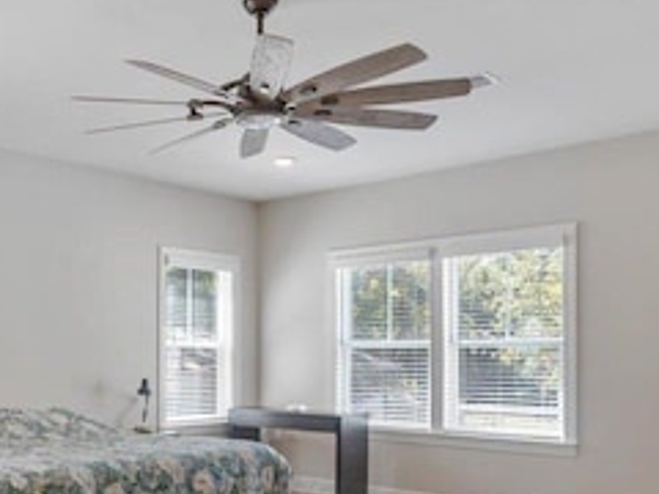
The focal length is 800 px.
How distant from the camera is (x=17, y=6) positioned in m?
3.48

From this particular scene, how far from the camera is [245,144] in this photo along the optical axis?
163 inches

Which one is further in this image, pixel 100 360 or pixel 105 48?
pixel 100 360

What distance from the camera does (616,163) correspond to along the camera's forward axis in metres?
6.38

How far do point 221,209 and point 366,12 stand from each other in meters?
3.92

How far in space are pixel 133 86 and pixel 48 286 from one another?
202cm

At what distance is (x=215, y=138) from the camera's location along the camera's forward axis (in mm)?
5696

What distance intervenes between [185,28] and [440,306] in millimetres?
3732

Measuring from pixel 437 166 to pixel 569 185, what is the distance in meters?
0.97

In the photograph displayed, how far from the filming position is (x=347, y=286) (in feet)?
24.6

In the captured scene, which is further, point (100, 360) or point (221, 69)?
point (100, 360)

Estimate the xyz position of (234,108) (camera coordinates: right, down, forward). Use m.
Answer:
(-0.42, -0.57, 3.51)

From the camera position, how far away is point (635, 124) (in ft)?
20.0

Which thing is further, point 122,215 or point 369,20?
point 122,215

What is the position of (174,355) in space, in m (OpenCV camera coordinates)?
(-1.37, 0.95, 7.01)

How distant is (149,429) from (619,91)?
3861 mm

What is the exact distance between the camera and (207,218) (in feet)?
24.3

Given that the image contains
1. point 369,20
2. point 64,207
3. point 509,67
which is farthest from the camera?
point 64,207

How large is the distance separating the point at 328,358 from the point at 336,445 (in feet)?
2.97

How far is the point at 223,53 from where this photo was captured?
4243 mm

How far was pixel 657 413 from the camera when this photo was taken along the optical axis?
19.8 ft

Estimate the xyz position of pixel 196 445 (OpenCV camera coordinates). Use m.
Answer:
(-0.76, 1.14, 4.52)

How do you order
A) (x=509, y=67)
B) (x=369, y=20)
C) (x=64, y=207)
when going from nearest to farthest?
(x=369, y=20), (x=509, y=67), (x=64, y=207)
